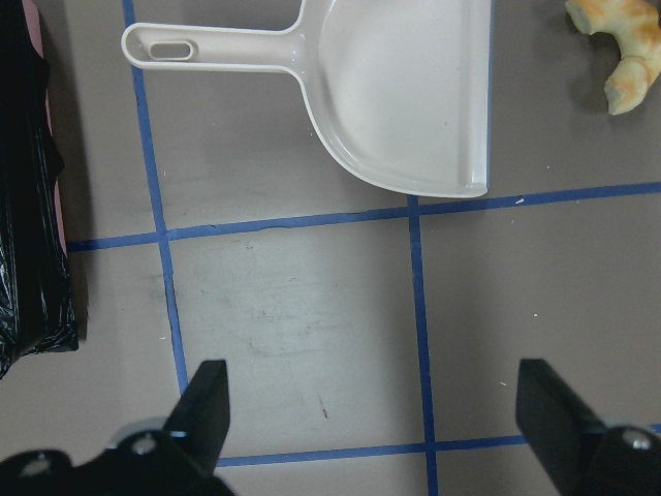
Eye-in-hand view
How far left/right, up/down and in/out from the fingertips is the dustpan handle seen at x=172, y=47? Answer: left: 13.9 cm; up: 14.2 cm; forward: 22.6 cm
